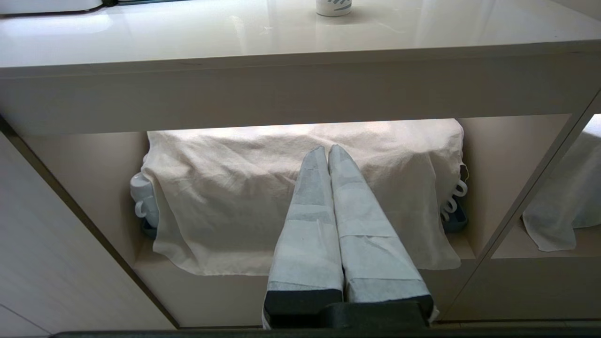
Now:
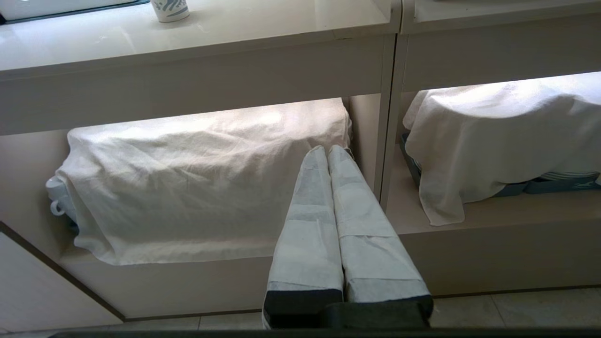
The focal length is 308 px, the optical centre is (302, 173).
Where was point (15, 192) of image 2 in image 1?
[103, 190]
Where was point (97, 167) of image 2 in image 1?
[186, 167]
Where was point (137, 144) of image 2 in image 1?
[230, 145]
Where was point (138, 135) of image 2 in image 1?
[232, 134]
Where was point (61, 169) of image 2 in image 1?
[146, 166]
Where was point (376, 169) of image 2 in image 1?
[522, 191]
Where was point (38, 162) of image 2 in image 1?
[123, 157]
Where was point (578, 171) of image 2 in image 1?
out of view
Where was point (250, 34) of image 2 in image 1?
[464, 38]
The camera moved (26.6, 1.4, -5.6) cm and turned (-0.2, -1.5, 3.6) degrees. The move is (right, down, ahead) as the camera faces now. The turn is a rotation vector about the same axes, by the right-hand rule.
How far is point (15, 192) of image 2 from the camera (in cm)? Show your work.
Match in image 1: (103, 190)
Lens distortion: small
With the camera's turn undone = (103, 190) rotated by (0.2, 1.5, -3.6) degrees = (116, 201)
Parallax in x = 116 - 15 = 101 px
Pixels from centre = 116 - 302 = -186 px
Depth = (focal length × move right - pixels from centre × move ahead) / parallax = (308 × 26.6 - (-186) × (-5.6)) / 101 = (8192.8 - 1041.6) / 101 = 7151.2 / 101 = 70.8 cm
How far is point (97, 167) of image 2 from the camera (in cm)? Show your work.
Match in image 1: (186, 167)
Lens distortion: small
With the camera's turn undone = (186, 167) rotated by (0.2, 1.5, -3.6) degrees = (195, 173)
Parallax in x = 195 - 97 = 98 px
Pixels from centre = 195 - 302 = -107 px
Depth = (focal length × move right - pixels from centre × move ahead) / parallax = (308 × 26.6 - (-107) × (-5.6)) / 98 = (8192.8 - 599.2) / 98 = 7593.6 / 98 = 77.5 cm
